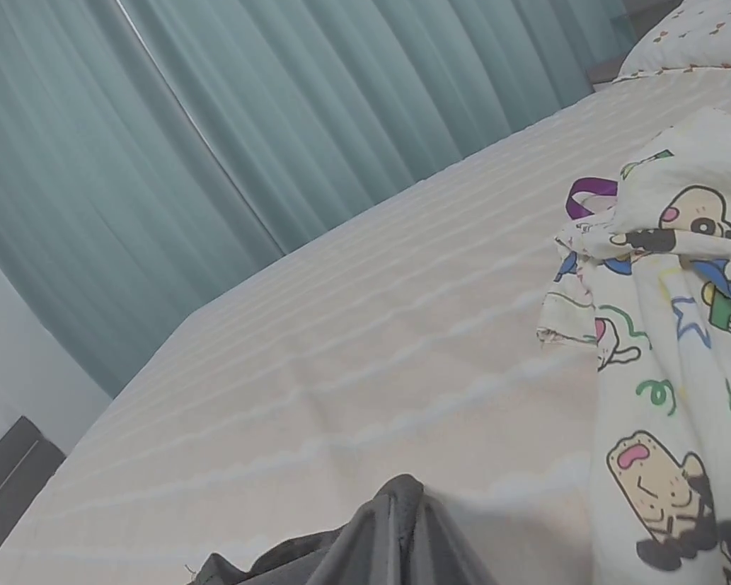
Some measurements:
Query: What's the depth to the point at 188,356?
Result: 795 millimetres.
Query: What is the true 3D distance from the point at 175,250 to the point at 64,333?
Result: 1085 millimetres.
Query: Please estimate how far the point at 570,149 lies from the point at 60,386.
Result: 2697 millimetres.
Query: Depth estimate for the point at 570,149, please.
Result: 524 millimetres.
Query: Now find how far the point at 188,356 is from the point at 416,56.
Result: 1196 millimetres.
Query: Estimate how far from the lens the point at 64,333 is.
Result: 1894 millimetres.
